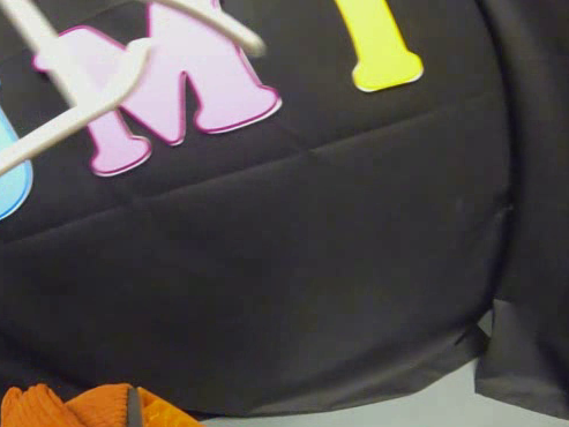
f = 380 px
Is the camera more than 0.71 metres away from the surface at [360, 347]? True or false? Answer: true
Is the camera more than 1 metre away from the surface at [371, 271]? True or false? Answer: false
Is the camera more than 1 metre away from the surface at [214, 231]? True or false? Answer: false
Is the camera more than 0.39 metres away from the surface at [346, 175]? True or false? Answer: true
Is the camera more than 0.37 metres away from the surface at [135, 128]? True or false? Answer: true
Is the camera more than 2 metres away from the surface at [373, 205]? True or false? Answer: false
